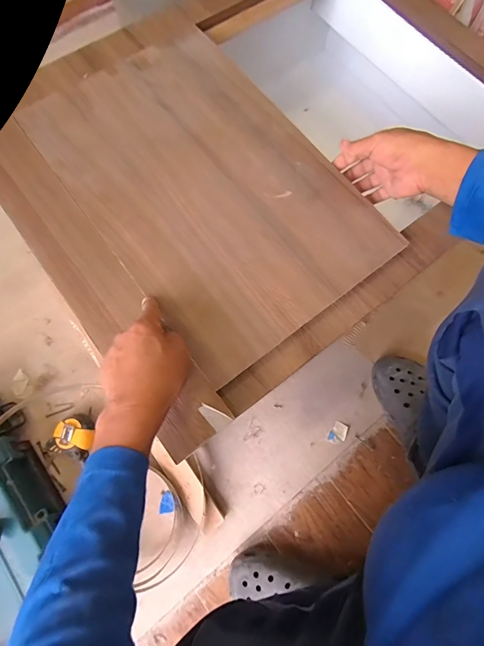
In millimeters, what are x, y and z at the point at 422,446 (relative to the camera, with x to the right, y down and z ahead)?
(286, 196, 550)

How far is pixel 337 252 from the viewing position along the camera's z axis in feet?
1.557

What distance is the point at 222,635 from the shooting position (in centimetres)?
28.0

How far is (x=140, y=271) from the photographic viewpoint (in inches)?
18.16

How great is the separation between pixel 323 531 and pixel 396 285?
448 millimetres

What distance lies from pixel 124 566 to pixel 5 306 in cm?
64.5

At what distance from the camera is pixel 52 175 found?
501mm

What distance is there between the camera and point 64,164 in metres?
0.505

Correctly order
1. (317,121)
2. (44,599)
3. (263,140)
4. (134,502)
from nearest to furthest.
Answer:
1. (44,599)
2. (134,502)
3. (263,140)
4. (317,121)

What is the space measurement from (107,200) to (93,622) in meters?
0.463

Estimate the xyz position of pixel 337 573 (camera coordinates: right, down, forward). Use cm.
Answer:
(16.8, 43.9, 60.9)

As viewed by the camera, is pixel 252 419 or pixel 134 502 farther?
pixel 252 419

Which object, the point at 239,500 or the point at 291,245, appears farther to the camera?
the point at 239,500

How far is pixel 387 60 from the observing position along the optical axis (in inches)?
27.36

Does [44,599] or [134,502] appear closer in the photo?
[44,599]

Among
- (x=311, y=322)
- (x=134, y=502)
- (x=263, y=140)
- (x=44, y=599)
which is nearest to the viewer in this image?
(x=44, y=599)

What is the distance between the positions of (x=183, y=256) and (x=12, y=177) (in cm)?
27.7

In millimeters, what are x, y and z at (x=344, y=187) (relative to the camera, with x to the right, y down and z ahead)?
(148, -195, 502)

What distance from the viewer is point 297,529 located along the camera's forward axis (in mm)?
615

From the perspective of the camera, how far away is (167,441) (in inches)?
15.91

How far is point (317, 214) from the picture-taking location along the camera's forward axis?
0.495 meters

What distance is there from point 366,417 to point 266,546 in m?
0.293

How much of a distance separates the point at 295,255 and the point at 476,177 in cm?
21.8
